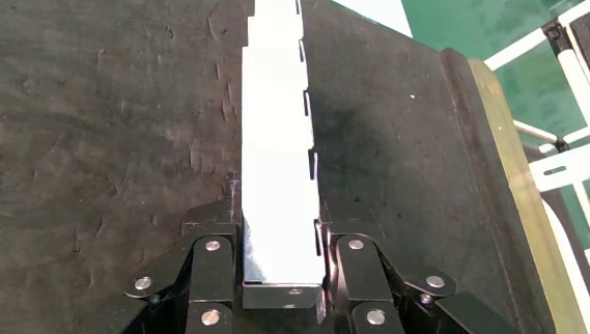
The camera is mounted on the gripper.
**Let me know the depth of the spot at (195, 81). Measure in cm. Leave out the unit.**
19.4

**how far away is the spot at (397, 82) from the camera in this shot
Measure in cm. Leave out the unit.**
29.9

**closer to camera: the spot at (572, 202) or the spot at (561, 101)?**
spot at (572, 202)

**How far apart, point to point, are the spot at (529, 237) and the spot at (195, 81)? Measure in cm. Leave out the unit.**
24.6

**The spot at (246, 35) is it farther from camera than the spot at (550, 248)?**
no

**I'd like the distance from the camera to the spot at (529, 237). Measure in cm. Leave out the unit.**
31.3

